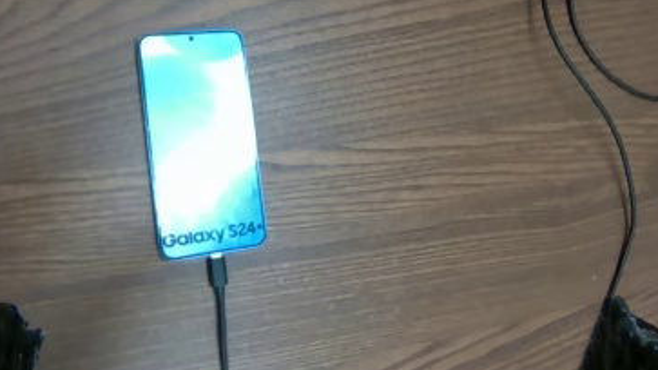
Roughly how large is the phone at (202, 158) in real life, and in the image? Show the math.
Real size ≈ 15.6 cm
Edges: (188, 32), (214, 253)
Size in pixels = sqrt((214 - 188)^2 + (253 - 32)^2) = 223 px
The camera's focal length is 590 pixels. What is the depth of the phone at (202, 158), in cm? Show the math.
Distance = focal length * real size / size in pixels = 590 * 15.6 / 223 = 41.3 cm
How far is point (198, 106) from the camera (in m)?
0.414
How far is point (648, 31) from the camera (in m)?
0.576
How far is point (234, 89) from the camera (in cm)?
42.4
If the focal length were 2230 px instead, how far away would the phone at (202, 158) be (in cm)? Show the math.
Distance = focal length * real size / size in pixels = 2230 * 15.6 / 223 = 156.0 cm
